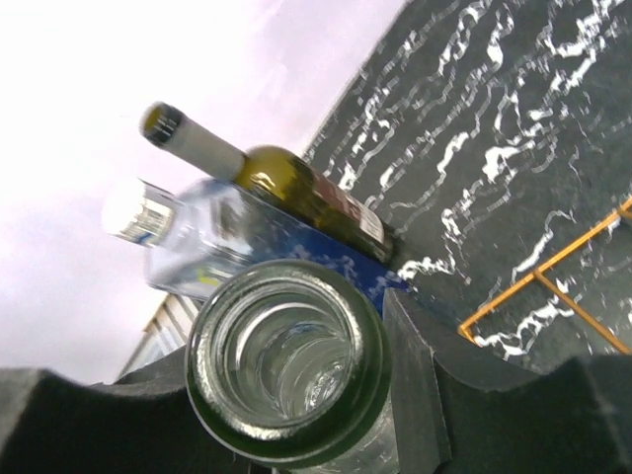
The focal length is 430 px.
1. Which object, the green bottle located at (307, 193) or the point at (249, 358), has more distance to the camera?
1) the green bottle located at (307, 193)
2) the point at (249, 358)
1
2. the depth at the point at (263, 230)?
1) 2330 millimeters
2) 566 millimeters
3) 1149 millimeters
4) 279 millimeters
4
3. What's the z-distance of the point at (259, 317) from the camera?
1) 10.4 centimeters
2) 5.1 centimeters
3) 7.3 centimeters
1
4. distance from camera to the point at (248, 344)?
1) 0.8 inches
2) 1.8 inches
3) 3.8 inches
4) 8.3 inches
3
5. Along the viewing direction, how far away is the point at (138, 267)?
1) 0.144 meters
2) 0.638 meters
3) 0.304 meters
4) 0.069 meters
2
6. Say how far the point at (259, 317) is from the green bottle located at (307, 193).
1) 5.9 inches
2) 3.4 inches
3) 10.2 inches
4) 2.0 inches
3
